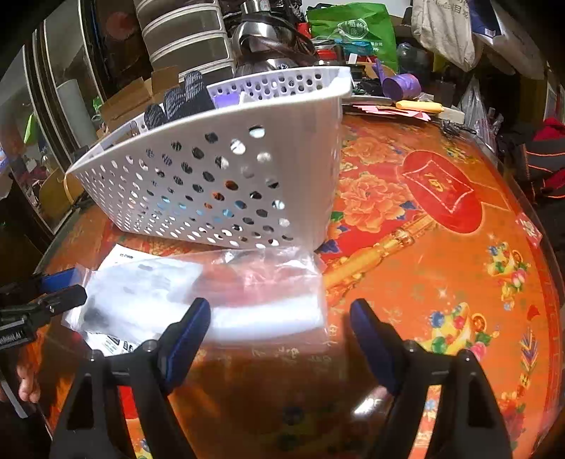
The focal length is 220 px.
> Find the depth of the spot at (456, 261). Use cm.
around 14.6 cm
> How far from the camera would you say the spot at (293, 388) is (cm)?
around 11.4 cm
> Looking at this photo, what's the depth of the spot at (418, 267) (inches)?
around 5.9 in
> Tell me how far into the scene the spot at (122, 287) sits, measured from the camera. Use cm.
around 16.5 cm
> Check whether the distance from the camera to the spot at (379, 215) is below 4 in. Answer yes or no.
no
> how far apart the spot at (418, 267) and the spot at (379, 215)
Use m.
around 0.066 m
